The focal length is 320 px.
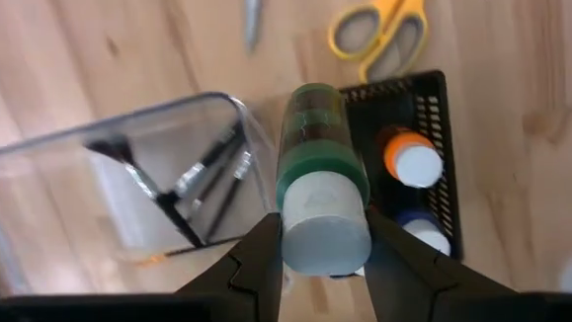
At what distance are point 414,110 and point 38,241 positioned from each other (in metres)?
0.446

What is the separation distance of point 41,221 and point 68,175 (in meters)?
0.076

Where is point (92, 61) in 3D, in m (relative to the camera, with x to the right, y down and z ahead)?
(-0.191, -0.098, 0.320)

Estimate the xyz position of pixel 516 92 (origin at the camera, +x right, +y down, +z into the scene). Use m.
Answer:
(0.193, -0.057, 0.262)

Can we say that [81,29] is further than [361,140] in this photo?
Yes

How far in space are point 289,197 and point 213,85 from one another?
0.761 ft

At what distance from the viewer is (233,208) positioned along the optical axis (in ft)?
1.080

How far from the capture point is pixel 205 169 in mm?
318

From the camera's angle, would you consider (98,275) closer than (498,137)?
No

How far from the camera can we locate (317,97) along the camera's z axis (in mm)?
145

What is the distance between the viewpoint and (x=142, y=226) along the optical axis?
1.167ft

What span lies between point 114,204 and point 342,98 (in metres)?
0.305

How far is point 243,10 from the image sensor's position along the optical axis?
285mm

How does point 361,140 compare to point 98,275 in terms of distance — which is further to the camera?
point 98,275

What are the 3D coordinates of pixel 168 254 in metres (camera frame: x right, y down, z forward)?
(-0.131, 0.104, 0.357)

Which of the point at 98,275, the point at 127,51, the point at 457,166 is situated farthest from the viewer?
the point at 98,275

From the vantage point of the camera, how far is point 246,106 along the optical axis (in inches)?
11.97

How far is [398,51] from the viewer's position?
10.66 inches

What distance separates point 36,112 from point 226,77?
0.215 metres

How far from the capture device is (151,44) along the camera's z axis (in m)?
0.306

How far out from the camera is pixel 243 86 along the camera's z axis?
0.300 meters

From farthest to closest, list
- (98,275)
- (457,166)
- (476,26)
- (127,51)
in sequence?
(98,275) → (127,51) → (457,166) → (476,26)
